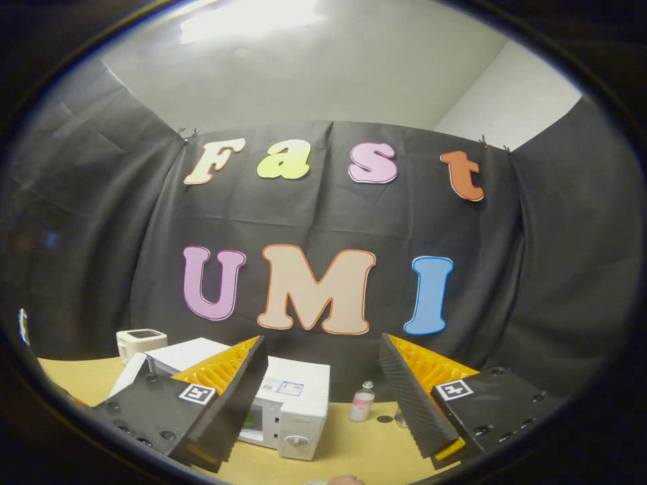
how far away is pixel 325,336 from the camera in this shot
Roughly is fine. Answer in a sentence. Pixel 325,336 sits 64 cm from the camera.
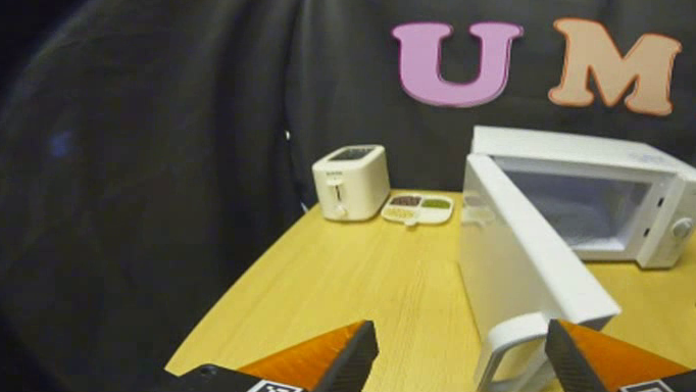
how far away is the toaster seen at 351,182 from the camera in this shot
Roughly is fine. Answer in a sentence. The toaster seen at 351,182 sits 67 cm from the camera.
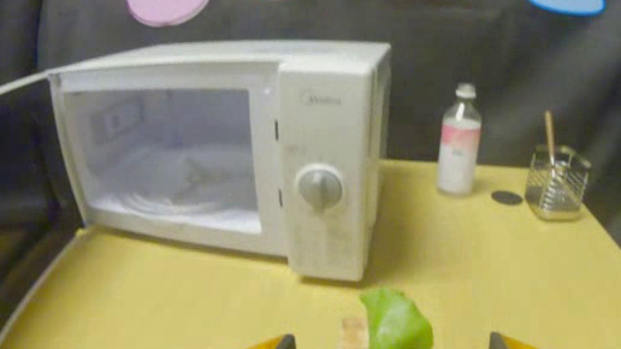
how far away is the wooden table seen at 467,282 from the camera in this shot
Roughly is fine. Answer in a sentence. The wooden table seen at 467,282 sits 41 cm from the camera.
